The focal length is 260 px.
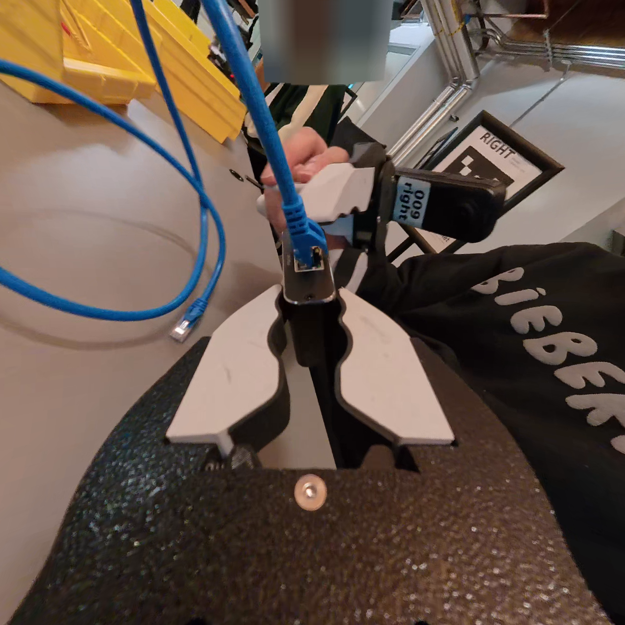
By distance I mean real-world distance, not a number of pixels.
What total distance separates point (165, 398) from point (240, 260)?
291 millimetres

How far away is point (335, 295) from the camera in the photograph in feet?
0.356

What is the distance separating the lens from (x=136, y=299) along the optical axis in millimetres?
198

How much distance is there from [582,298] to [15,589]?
1.479 ft

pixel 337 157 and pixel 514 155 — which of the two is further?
pixel 514 155

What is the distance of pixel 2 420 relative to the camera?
0.114m

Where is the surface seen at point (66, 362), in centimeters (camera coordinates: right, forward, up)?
(-13.4, 14.3, -2.7)

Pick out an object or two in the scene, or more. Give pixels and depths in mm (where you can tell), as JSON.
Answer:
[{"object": "black switch", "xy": [309, 280], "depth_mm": 111}, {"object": "beige table", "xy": [67, 219], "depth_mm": 199}, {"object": "blue ethernet cord", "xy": [267, 128]}]

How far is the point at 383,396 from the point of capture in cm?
7.2

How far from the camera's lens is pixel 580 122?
2.339 metres

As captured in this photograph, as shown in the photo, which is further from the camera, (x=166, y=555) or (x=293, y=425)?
(x=293, y=425)

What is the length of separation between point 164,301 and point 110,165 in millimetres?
184

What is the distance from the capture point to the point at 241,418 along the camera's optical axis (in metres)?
0.066

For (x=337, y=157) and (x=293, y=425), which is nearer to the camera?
(x=337, y=157)

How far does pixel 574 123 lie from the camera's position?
7.763 ft

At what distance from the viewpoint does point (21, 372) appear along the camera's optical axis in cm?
12.8

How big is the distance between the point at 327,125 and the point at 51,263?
996 millimetres

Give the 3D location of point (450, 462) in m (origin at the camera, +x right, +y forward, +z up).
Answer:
(0.030, 0.057, -0.033)
